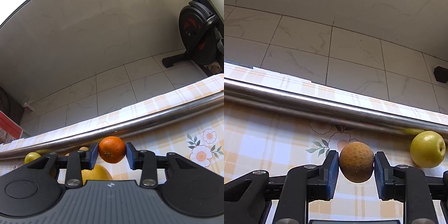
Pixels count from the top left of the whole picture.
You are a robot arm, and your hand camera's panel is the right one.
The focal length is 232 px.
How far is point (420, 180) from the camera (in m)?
0.091
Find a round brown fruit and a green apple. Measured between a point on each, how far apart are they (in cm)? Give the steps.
Round brown fruit: at (356, 160), depth ≈ 13.5 cm
Green apple: at (426, 149), depth ≈ 26.7 cm
Difference in the image plane ≈ 8.9 cm
Depth difference = 26.7 − 13.5 = 13.2 cm
Total distance = √(difference in the image plane² + depth difference²) = √(8.9² + 13.2²) = 15.9 cm
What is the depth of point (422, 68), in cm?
133.0
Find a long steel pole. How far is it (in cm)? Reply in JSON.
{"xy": [266, 94], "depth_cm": 25.4}
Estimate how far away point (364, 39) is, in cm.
130.4
